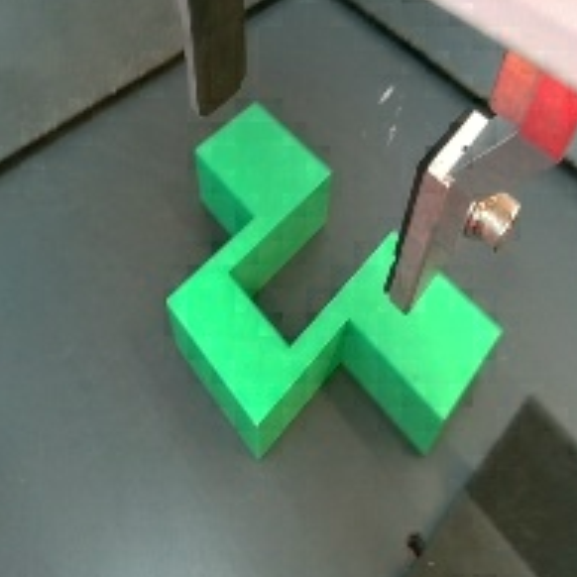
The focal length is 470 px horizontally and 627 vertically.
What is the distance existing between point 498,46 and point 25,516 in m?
0.335

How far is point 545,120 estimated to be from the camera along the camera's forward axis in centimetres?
9.3

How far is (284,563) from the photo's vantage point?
0.621 feet

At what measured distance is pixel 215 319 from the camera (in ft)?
0.667

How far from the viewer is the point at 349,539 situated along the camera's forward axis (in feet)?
0.638

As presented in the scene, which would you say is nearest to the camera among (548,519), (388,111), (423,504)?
(548,519)

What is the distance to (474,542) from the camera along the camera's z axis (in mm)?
189

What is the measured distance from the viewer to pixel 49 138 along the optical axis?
0.962 feet

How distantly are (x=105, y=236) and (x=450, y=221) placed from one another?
0.202 m

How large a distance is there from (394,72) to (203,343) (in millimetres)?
220

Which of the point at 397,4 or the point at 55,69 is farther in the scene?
the point at 397,4

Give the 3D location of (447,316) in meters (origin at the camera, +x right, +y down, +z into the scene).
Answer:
(0.070, 0.009, 0.208)

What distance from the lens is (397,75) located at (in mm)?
331

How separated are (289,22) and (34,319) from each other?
0.806ft

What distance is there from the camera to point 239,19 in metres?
0.159

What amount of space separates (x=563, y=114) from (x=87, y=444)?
20.1 cm

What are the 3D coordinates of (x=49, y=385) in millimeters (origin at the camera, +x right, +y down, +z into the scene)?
(-114, 35, 219)

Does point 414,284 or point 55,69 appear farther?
point 55,69

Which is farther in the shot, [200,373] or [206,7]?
[200,373]

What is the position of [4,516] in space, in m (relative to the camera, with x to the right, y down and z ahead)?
(-0.119, 0.072, 0.192)

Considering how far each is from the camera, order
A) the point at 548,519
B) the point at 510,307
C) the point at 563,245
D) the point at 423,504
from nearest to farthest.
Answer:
the point at 548,519
the point at 423,504
the point at 510,307
the point at 563,245

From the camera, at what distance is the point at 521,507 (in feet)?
0.610

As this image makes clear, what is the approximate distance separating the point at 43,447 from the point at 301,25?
28.2cm
